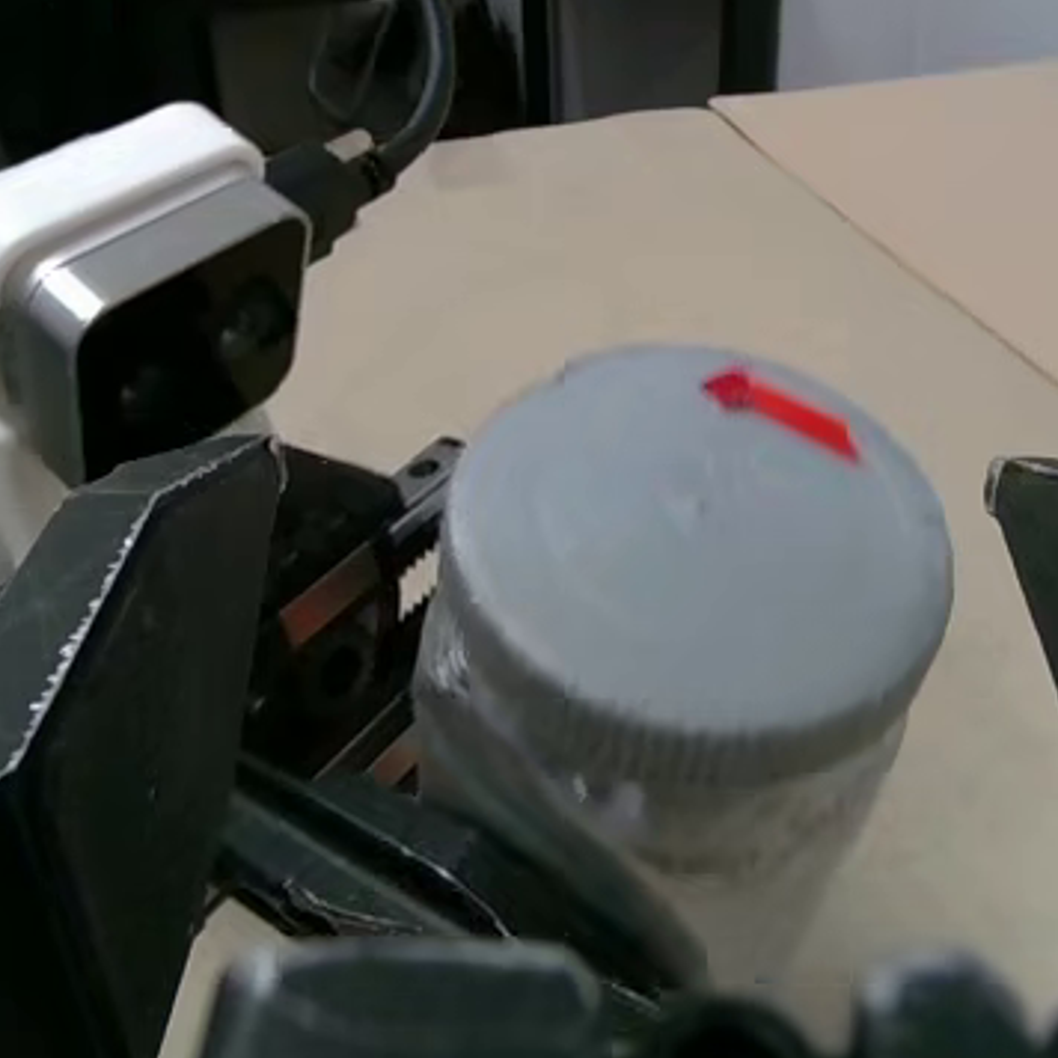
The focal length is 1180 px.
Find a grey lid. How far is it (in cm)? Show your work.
Position in the image: (693, 589)
Edges: (444, 566), (949, 566)
Apparent size = 949 - 444 = 505 px
Actual size ≈ 4.9 cm
Depth = focal length · actual size / apparent size = 1180 · 4.9 / 505 = 11.4 cm
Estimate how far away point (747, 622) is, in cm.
10.7
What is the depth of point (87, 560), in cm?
7.1
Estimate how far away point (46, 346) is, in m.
0.146
